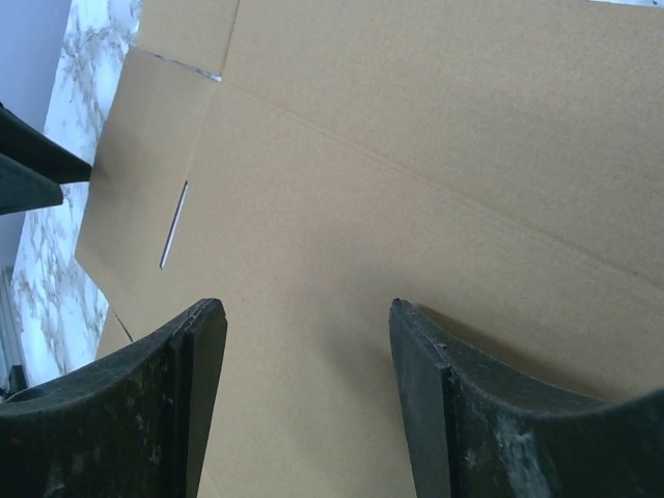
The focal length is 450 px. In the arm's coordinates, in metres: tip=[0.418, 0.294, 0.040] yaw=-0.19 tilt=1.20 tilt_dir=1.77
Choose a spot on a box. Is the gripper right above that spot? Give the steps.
Box: pixel (476, 158)
Going straight down, the gripper lands at: (360, 310)
Error right in the image ~ 0.050 m
Error up in the image ~ 0.046 m
Image right, in the arm's axes = (cos(yaw), sin(yaw)) = (cos(-0.19), sin(-0.19)) = (0.982, -0.189)
Image up, in the arm's axes = (-sin(yaw), cos(yaw)) = (0.189, 0.982)
Move = error right * image right + error up * image up = 0.050 * (0.982, -0.189) + 0.046 * (0.189, 0.982) = (0.058, 0.036) m
Goal = tip + move = (0.418, 0.294) + (0.058, 0.036) = (0.476, 0.330) m
Length of the move = sqrt(0.058**2 + 0.036**2) = 0.068 m
Lined up (within 0.02 m)? 0.068 >= 0.02, so no
